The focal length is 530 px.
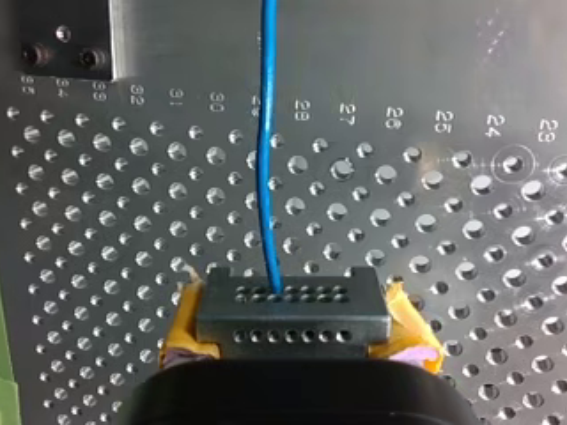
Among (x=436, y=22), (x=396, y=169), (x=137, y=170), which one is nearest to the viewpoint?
(x=436, y=22)

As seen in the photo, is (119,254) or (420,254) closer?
(420,254)

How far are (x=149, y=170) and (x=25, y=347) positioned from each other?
0.15 meters

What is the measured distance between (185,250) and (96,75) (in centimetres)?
9.4

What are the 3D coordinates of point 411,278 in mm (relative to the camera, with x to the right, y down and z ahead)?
(60, 31, 247)

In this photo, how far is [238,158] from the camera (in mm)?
250

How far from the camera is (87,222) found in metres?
0.28

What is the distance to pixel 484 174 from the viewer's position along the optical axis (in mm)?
225

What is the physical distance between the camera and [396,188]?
236 millimetres

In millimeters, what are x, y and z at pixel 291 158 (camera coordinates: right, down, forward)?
(4, -25, 244)

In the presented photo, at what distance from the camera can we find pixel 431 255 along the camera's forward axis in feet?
0.79

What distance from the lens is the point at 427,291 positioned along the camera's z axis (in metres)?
0.25

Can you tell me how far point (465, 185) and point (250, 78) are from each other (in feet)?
0.34

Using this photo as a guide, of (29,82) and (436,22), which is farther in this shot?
(29,82)

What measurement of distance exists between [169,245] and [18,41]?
12.1 centimetres

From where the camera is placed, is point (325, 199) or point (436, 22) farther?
point (325, 199)

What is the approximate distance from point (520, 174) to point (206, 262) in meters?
0.15

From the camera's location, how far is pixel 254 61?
0.23 meters

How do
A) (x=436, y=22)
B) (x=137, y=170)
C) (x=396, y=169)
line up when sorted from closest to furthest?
1. (x=436, y=22)
2. (x=396, y=169)
3. (x=137, y=170)

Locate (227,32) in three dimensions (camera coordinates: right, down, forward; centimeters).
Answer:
(-2.4, -7.8, 23.4)

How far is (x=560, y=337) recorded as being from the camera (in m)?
0.24

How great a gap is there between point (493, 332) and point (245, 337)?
6.50 inches

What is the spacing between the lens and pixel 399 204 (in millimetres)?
238
